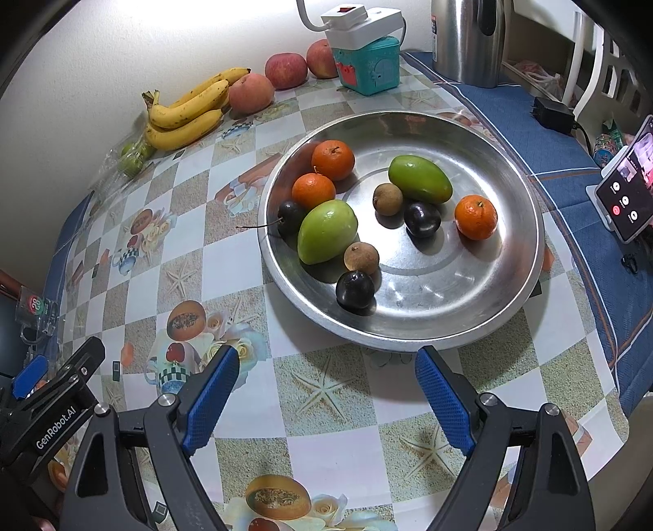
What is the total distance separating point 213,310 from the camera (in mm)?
208

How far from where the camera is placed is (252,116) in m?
0.318

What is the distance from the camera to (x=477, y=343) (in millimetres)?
152

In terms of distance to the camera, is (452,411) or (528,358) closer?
(452,411)

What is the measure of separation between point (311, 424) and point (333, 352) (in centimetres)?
5.6

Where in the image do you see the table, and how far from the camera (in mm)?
(327, 392), 164 mm

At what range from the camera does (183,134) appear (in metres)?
0.315

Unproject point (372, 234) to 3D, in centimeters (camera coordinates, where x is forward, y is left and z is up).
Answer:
(20.1, -3.9, 3.9)

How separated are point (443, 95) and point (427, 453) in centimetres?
41.6

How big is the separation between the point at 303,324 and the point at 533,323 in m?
0.185

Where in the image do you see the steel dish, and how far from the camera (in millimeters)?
(510,286), 141 millimeters

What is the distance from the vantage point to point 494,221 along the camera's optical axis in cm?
15.5

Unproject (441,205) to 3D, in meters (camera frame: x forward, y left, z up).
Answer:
(0.197, -0.102, 0.067)

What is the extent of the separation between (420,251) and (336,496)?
7.83 inches

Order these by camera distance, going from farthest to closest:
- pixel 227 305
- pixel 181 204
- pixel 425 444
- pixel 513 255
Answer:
pixel 181 204 > pixel 227 305 > pixel 513 255 > pixel 425 444

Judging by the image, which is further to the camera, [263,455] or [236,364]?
[263,455]

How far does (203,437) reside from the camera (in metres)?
0.064

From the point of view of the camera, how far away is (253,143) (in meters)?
0.284

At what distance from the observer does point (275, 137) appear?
27.8 cm
